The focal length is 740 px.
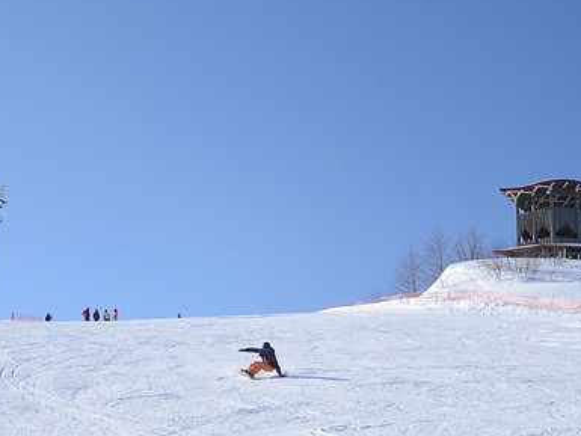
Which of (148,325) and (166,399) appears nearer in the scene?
(166,399)

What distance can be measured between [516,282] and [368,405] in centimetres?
3569

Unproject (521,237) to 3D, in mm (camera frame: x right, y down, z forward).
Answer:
(18058, 1633, 59151)

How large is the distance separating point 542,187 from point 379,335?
38.5 m

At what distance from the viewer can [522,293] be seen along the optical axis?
43313 mm

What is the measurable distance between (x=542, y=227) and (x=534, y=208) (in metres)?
1.67

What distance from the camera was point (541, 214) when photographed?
191ft

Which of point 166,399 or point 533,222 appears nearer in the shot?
point 166,399

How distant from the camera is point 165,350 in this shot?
20556 millimetres

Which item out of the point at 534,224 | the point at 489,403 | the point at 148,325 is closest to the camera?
the point at 489,403

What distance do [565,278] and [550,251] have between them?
790 centimetres

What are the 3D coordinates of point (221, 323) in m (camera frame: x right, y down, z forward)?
(-2.69, 4.10, 28.20)

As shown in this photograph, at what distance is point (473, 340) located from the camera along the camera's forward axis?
23171 millimetres

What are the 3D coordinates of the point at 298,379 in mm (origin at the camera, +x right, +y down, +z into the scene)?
(162, 3562, 16059)

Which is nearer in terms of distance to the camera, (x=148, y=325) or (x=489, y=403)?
(x=489, y=403)

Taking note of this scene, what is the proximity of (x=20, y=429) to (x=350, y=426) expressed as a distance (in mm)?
5196

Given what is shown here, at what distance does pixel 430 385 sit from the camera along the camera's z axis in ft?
50.0

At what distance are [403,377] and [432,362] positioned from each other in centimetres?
247

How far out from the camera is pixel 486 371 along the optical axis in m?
17.1

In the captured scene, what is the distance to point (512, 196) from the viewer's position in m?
60.2

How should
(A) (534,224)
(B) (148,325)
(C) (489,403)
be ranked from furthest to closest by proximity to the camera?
(A) (534,224)
(B) (148,325)
(C) (489,403)

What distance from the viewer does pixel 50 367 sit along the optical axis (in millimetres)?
17596

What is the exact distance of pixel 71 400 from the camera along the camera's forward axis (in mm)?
13558
